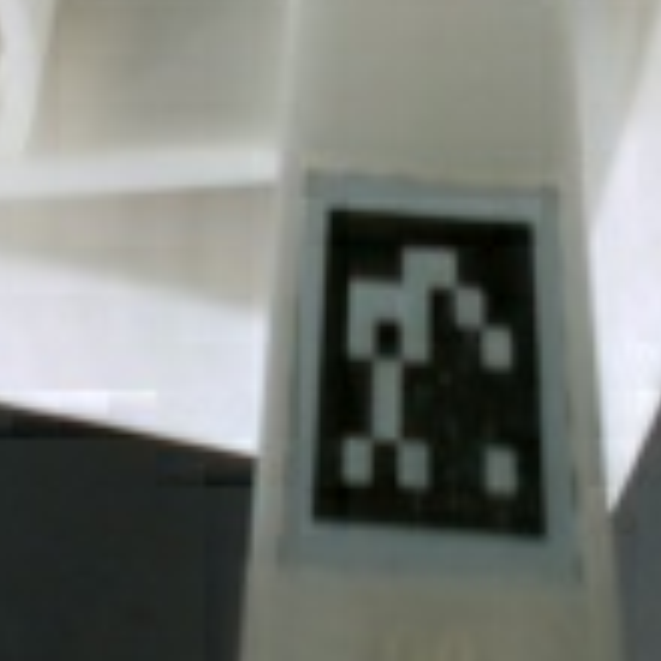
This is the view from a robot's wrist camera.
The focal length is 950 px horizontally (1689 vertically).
1. Depth-wise, which is further back, point x=9, y=165 or point x=417, y=135?
Point x=9, y=165
2. the depth at point x=555, y=117?
3.5 inches
3. Is point x=39, y=279 nearer the camera than point x=561, y=27 is? (yes/no)
No
4. Which of point x=51, y=201 or point x=327, y=57 is the shorter distance from the camera?
Point x=327, y=57
